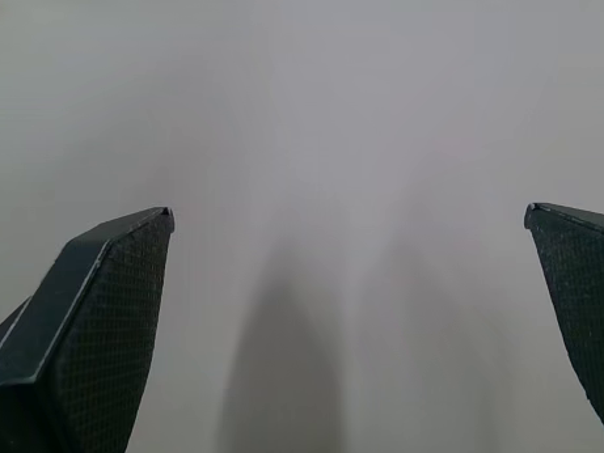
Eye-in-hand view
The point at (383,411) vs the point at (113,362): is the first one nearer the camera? Nope
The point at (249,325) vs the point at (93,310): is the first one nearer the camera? Nope
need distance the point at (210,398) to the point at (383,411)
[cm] 3.9 cm
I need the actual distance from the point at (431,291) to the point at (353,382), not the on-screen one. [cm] 3.3 cm
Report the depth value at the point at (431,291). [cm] 13.7 cm
